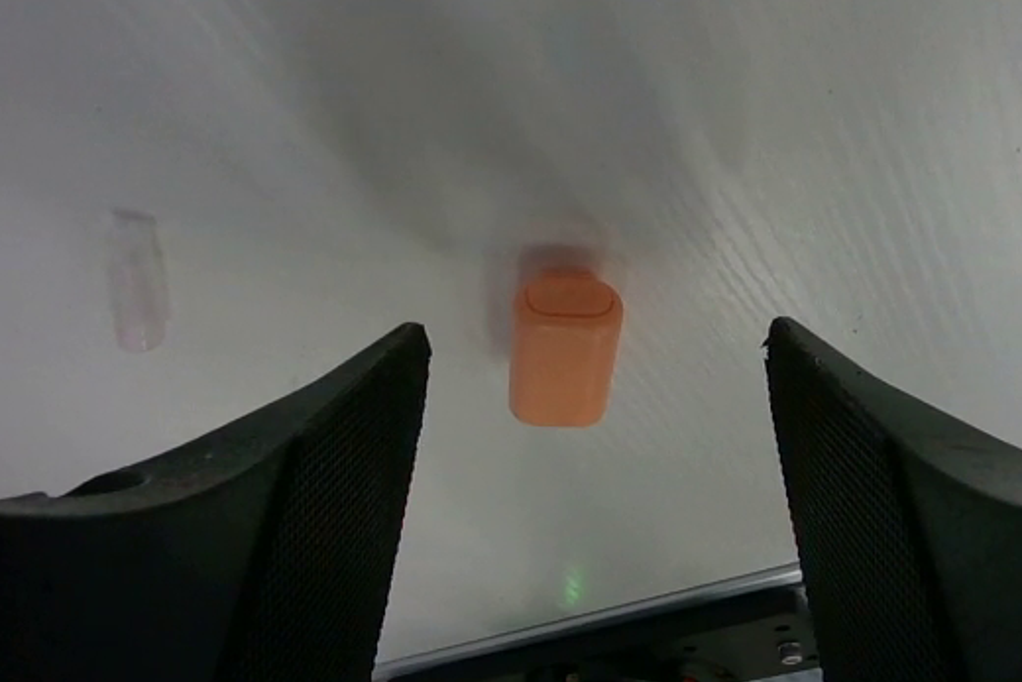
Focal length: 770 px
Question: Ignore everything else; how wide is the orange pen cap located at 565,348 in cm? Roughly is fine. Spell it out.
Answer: two centimetres

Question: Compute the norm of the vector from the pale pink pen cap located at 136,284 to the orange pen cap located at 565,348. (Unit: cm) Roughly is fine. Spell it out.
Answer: ten centimetres

